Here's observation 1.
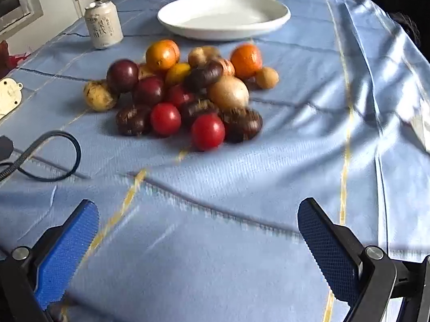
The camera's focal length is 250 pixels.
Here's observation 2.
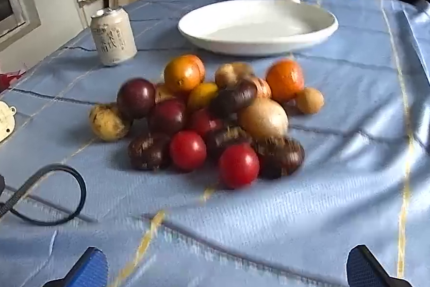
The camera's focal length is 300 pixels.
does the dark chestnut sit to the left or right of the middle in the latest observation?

left

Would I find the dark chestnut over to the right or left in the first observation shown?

left

